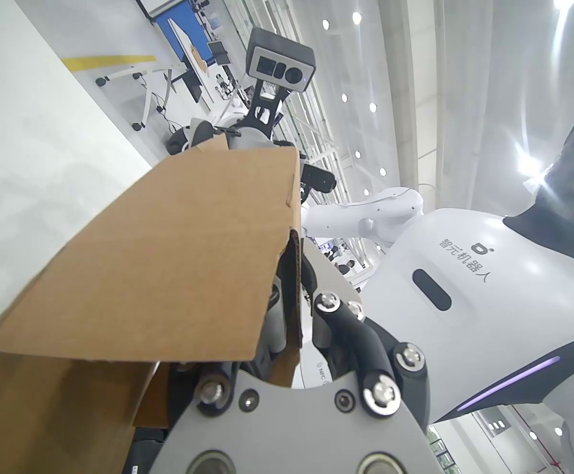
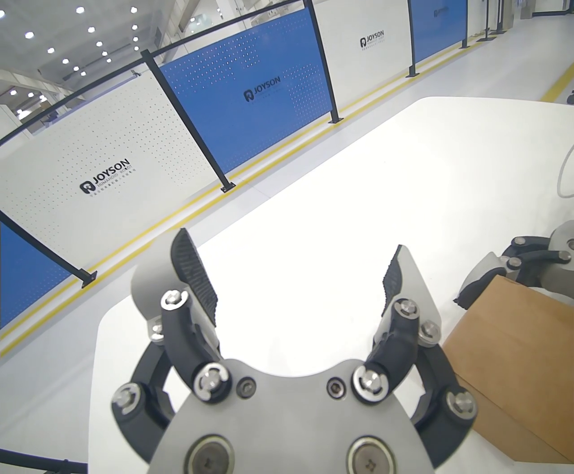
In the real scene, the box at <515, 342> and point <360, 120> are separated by 2.5m, point to point.
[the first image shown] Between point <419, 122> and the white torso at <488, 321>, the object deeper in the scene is point <419, 122>.
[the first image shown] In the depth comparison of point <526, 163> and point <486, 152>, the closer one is point <526, 163>.
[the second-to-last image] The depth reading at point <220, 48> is 3.8m.
